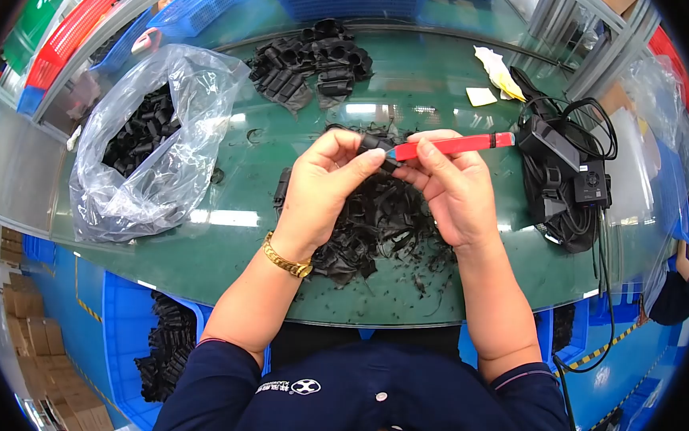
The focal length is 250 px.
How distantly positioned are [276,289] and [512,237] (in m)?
0.354

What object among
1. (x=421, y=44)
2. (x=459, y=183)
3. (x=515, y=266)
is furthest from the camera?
(x=421, y=44)

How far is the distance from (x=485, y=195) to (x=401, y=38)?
0.518m

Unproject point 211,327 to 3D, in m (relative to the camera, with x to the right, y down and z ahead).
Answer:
(-0.177, 0.153, 0.269)

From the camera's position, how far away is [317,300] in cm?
33.5

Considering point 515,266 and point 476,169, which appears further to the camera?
point 515,266

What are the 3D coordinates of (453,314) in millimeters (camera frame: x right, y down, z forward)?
(158, 144, 311)

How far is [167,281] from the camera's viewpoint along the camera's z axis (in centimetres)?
37.5

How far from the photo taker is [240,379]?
0.653ft

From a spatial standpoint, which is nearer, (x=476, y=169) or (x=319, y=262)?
(x=476, y=169)

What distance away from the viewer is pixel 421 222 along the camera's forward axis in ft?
1.108

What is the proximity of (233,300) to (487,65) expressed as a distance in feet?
2.018

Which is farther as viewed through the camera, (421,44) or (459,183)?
(421,44)

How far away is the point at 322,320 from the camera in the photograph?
0.328 meters

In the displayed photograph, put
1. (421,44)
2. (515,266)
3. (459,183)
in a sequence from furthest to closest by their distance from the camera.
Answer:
1. (421,44)
2. (515,266)
3. (459,183)

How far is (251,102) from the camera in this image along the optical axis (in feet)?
1.563

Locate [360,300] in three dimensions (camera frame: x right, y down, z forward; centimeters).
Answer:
(2.2, 12.0, 33.0)

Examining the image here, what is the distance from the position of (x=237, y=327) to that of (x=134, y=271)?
1.144 feet

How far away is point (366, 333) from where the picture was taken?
1.744 ft

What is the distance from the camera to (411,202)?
1.103 ft

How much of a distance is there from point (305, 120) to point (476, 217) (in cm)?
31.9

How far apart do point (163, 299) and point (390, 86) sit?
111.8 centimetres

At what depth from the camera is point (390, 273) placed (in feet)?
1.095
